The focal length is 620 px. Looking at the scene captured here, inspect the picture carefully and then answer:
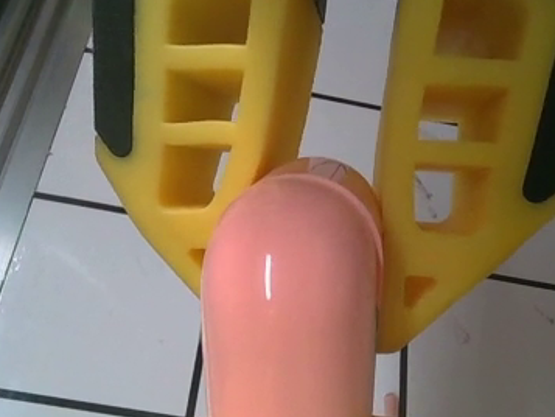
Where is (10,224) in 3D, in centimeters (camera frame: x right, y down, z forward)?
(-13.4, 0.8, 30.5)

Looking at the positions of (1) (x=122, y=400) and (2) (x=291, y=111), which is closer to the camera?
(2) (x=291, y=111)

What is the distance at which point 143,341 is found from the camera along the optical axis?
28.7cm

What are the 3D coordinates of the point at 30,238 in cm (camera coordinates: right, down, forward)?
(-12.3, 1.5, 30.3)

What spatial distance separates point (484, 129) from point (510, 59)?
1.0 centimetres

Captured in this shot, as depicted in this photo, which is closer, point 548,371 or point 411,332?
point 411,332

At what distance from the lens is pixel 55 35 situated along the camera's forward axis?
0.374m

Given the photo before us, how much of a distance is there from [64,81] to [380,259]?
0.314m

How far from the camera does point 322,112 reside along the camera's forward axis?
36.9 centimetres

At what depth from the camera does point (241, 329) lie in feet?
0.228

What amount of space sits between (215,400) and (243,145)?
3.5 centimetres

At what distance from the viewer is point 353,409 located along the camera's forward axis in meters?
0.073

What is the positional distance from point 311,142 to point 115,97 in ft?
0.901

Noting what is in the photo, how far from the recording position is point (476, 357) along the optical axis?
31.1 centimetres

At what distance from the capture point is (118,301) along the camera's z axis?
29.5 cm

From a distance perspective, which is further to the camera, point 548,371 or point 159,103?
point 548,371

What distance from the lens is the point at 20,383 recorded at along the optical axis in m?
0.270

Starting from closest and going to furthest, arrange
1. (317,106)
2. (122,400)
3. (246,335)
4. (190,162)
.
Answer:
(246,335)
(190,162)
(122,400)
(317,106)

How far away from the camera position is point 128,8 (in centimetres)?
8.3

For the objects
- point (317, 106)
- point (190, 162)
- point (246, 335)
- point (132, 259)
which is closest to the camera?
point (246, 335)

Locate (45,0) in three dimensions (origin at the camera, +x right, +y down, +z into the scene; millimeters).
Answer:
(-143, -128, 383)

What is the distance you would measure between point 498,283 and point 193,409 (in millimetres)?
176

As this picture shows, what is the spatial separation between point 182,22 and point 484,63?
0.040 metres
